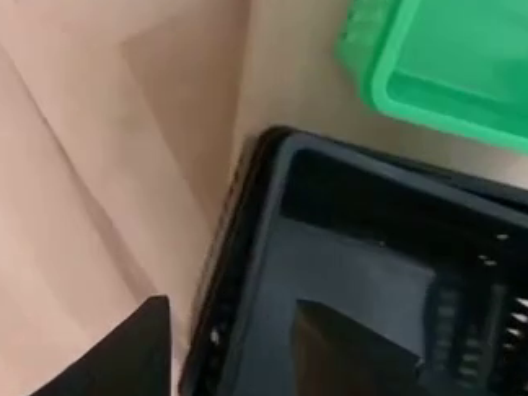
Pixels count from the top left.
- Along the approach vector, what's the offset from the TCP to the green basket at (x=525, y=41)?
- The green basket at (x=525, y=41) is 14.9 centimeters ahead.
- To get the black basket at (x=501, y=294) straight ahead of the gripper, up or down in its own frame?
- Move the gripper down.
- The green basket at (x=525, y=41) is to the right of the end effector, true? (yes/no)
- Yes.
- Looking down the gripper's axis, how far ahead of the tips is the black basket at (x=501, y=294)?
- 11.7 centimeters forward.
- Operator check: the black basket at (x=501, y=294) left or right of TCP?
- Should be right.
